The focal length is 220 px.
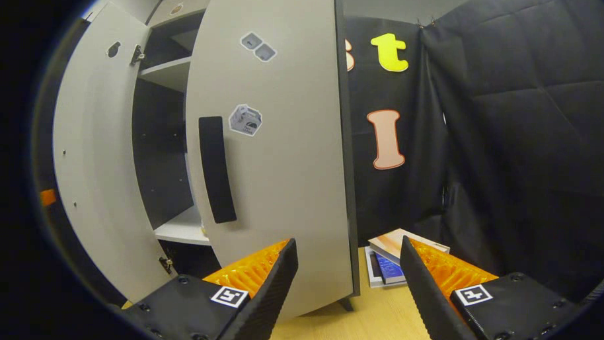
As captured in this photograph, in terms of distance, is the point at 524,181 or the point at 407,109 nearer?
the point at 524,181

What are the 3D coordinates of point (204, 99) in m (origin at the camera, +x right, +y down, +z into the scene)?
(-0.143, -0.106, 0.258)

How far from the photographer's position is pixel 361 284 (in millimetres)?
598

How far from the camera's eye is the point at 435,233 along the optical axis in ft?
2.931

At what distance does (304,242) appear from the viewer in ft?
1.124

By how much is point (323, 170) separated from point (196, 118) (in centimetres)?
21.4

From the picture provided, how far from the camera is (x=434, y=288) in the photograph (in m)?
0.070

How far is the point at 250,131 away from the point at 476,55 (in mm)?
907

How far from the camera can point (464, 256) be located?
2.373 feet

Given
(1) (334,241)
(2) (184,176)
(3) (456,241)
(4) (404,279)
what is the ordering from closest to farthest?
(1) (334,241)
(4) (404,279)
(2) (184,176)
(3) (456,241)

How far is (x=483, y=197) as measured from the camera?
2.109 ft

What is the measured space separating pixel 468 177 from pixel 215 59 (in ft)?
3.426

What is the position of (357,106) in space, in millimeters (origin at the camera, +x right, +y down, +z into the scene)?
(235, -318, 853)

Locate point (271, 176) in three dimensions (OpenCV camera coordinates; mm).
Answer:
(-45, 11, 309)

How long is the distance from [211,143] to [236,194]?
9.1 cm

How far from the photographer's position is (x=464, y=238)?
2.460 ft

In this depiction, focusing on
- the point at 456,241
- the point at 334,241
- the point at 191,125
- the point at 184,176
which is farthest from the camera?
the point at 456,241

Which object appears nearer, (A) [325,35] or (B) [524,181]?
(A) [325,35]

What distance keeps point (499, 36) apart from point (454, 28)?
1.003 feet

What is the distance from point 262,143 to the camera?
0.296 metres

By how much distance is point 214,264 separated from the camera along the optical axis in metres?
0.584

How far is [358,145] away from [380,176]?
0.198 meters
